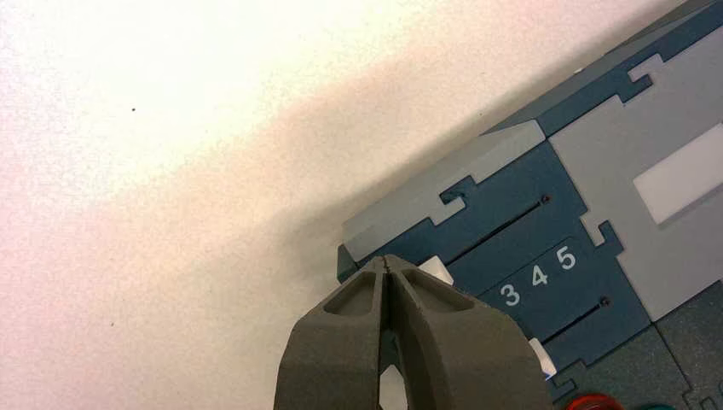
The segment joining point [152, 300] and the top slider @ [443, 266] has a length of 19.5 centimeters.
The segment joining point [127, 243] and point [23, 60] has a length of 12.9 centimeters.
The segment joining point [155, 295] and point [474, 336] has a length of 23.1 centimeters.
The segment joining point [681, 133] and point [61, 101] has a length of 34.1 centimeters.
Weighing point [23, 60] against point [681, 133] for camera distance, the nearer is point [681, 133].
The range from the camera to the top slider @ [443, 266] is 15.7 centimeters.
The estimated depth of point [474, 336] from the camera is 7.6 centimeters.
